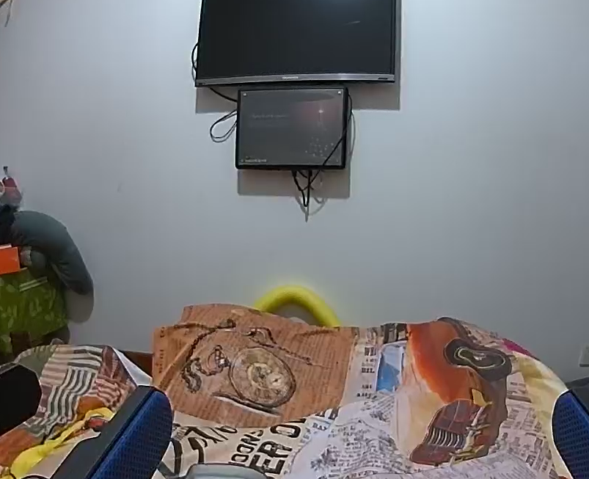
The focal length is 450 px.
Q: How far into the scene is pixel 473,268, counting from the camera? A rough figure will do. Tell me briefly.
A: Roughly 1.6 metres from the viewpoint.
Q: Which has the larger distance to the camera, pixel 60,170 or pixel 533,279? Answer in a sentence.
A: Pixel 60,170, it's more distant.
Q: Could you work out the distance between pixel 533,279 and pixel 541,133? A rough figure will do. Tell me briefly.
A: About 0.6 metres.
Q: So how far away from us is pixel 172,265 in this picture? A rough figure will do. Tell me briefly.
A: Estimated at 1.8 metres.
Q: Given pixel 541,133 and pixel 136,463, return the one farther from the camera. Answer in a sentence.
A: I think pixel 541,133.
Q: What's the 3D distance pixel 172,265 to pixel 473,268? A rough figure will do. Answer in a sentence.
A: They're about 1.2 metres apart.
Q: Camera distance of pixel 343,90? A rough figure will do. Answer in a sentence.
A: It's 1.5 metres away.
